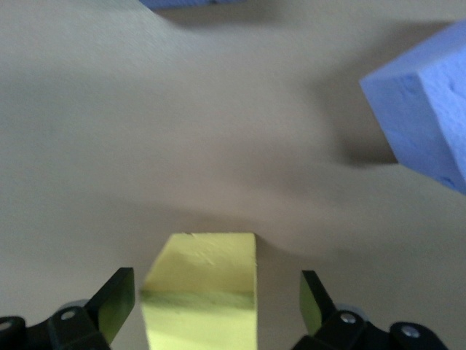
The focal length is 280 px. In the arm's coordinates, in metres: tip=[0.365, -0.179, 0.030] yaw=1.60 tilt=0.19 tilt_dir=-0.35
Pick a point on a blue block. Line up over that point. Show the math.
Blue block: at (416, 92)
Where the gripper would land: (217, 285)
Offset right in the picture: about 0.087 m
Offset up in the picture: about 0.106 m
Picture right, in the arm's axes = (cos(yaw), sin(yaw)) = (cos(1.60), sin(1.60)) = (-0.029, 1.000)
Picture up, in the arm's axes = (-sin(yaw), cos(yaw)) = (-1.000, -0.029)
Move = offset right * picture right + offset up * picture up = 0.087 * (-0.029, 1.000) + 0.106 * (-1.000, -0.029) = (-0.109, 0.084) m
Target = tip + move = (0.365, -0.179) + (-0.109, 0.084) = (0.256, -0.095) m
Length of the move = sqrt((-0.109)^2 + 0.084^2) = 0.138 m
Lined up to begin with (within 0.02 m)? 0.138 >= 0.02, so no
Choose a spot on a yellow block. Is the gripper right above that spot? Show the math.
Yellow block: at (198, 292)
Where the gripper would land: (217, 285)
Offset right in the picture: about -0.006 m
Offset up in the picture: about 0.013 m (as if seen from straight overhead; perspective puts the point's pixel below the landing spot)
Picture right, in the arm's axes = (cos(yaw), sin(yaw)) = (cos(1.60), sin(1.60)) = (-0.029, 1.000)
Picture up, in the arm's axes = (-sin(yaw), cos(yaw)) = (-1.000, -0.029)
Move = offset right * picture right + offset up * picture up = -0.006 * (-0.029, 1.000) + 0.013 * (-1.000, -0.029) = (-0.013, -0.006) m
Target = tip + move = (0.365, -0.179) + (-0.013, -0.006) = (0.352, -0.185) m
Length of the move = sqrt((-0.013)^2 + (-0.006)^2) = 0.014 m
Lined up (within 0.02 m)? 0.014 < 0.02, so yes
